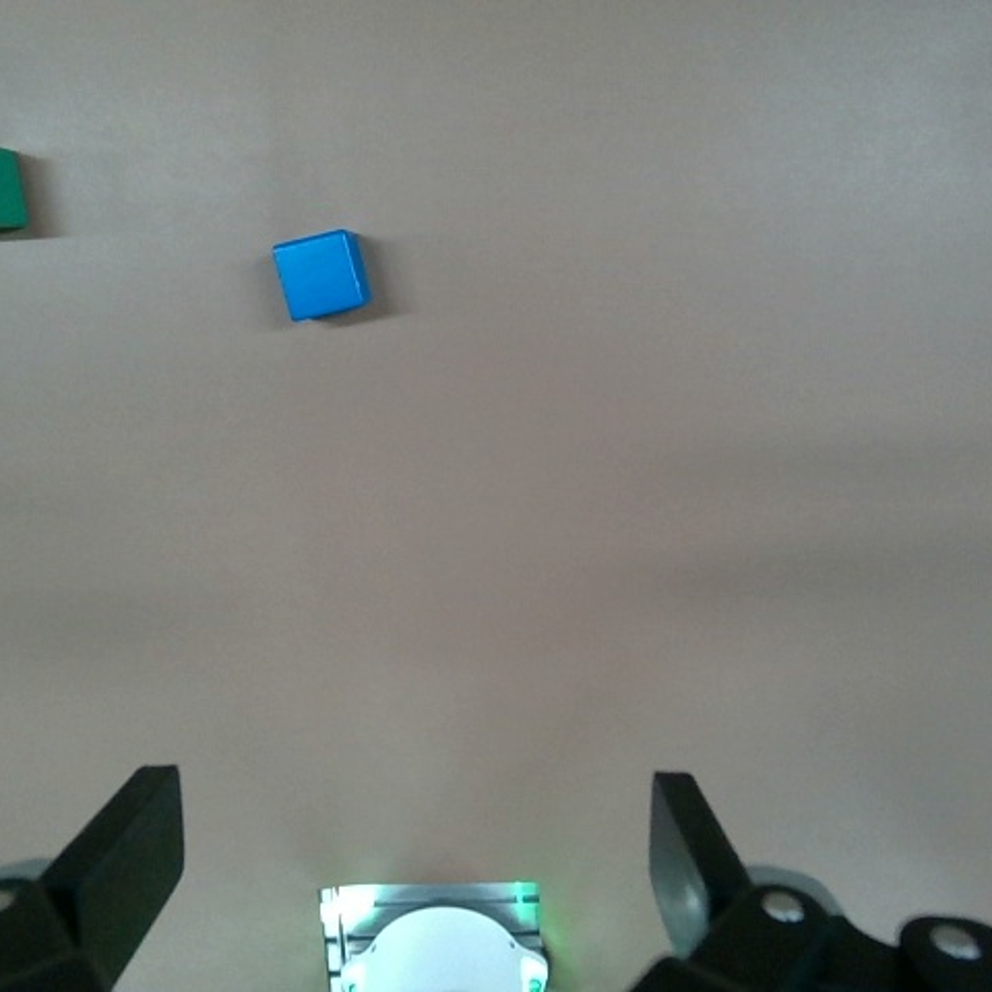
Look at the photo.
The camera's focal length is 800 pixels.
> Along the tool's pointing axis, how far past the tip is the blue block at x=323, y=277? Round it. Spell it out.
Thirty-eight centimetres.
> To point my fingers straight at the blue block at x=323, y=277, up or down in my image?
Up.
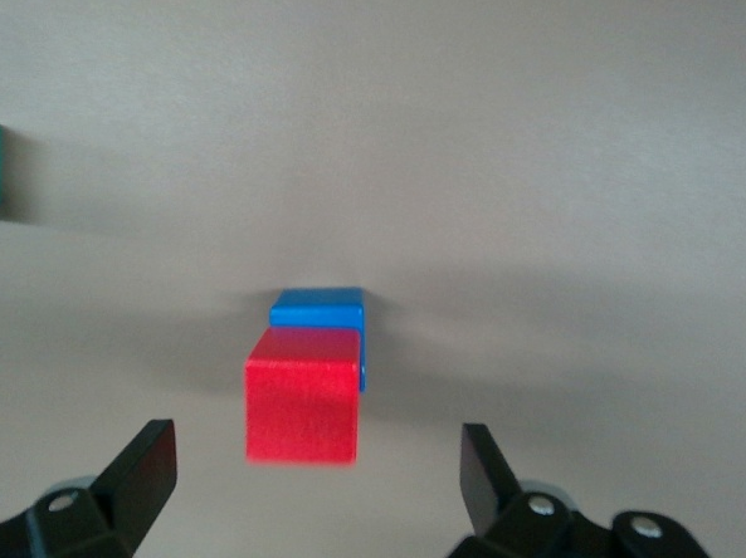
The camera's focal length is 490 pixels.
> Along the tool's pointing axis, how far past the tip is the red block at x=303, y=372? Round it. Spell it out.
Four centimetres.
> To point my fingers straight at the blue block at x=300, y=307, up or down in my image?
Up.
